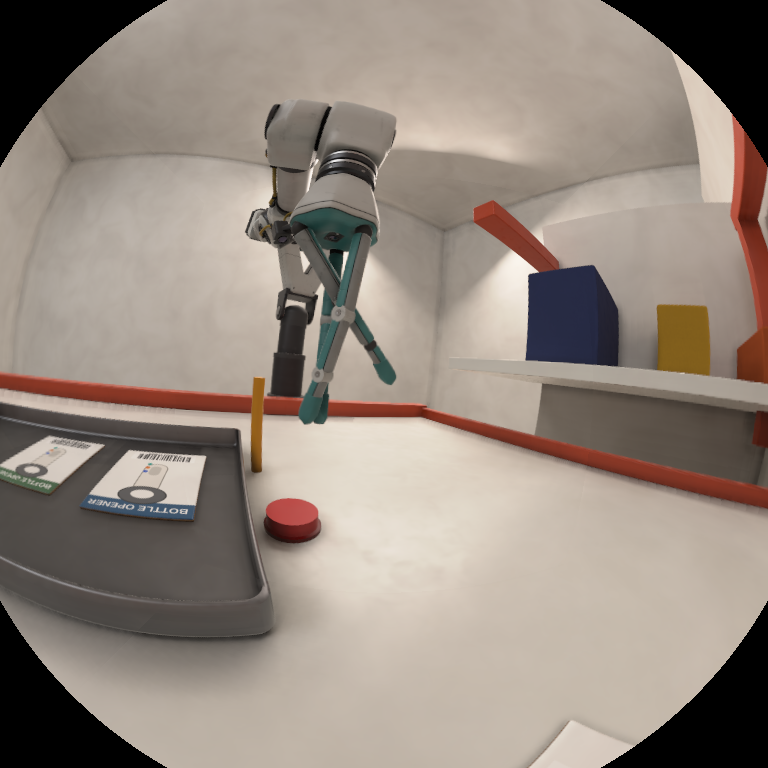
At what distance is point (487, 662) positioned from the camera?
0.270 ft

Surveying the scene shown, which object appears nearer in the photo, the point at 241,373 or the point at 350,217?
the point at 350,217

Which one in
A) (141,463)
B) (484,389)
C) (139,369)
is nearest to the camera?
(141,463)

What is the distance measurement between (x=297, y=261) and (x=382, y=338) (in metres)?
2.063

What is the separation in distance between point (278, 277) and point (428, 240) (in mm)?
1995

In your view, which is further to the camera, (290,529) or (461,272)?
(461,272)

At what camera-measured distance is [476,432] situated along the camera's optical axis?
746mm

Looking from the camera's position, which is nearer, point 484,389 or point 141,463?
point 141,463

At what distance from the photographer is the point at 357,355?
275.0 centimetres

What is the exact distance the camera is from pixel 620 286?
76.3 cm

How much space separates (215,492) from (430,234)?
364.1cm

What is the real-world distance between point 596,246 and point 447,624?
1.427 metres

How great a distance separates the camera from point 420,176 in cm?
211.9

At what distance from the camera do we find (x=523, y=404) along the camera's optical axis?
7.243ft

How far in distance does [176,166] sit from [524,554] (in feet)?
11.363

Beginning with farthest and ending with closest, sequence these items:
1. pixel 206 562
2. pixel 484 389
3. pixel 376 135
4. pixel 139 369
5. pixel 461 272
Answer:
pixel 461 272, pixel 484 389, pixel 139 369, pixel 376 135, pixel 206 562

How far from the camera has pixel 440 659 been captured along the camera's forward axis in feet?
0.292

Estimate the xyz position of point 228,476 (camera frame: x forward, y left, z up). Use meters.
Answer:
(0.281, 0.196, -0.117)

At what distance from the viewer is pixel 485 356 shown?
2.628m

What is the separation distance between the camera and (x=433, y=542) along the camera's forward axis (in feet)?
0.718

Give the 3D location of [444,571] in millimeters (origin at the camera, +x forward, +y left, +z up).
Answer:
(175, -49, -153)

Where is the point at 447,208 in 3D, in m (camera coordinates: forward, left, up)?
(2.638, -0.759, 2.099)

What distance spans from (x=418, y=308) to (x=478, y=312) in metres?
0.738
